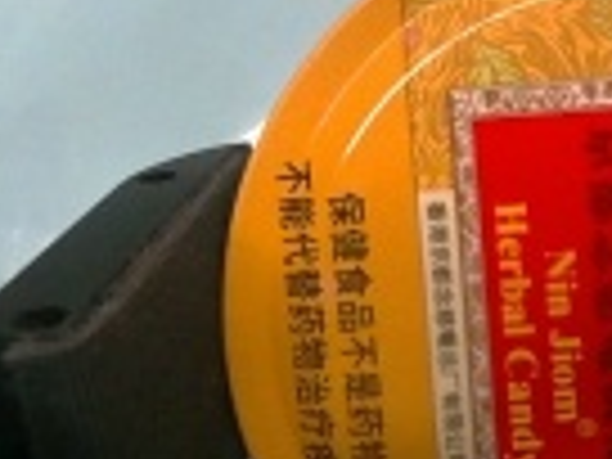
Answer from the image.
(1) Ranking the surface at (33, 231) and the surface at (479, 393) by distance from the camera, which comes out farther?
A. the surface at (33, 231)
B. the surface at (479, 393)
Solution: A
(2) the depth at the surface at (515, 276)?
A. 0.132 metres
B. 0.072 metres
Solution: B
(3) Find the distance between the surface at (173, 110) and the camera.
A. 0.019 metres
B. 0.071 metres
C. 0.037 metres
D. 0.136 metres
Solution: D
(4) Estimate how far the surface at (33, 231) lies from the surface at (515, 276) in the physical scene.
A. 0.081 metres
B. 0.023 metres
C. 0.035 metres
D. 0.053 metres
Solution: A
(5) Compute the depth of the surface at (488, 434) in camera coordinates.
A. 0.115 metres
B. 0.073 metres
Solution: B
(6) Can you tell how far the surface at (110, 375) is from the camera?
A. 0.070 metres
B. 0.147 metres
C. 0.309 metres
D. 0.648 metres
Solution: A
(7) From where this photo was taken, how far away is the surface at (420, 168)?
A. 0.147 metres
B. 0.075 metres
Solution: B
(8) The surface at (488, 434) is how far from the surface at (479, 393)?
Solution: 0.003 metres
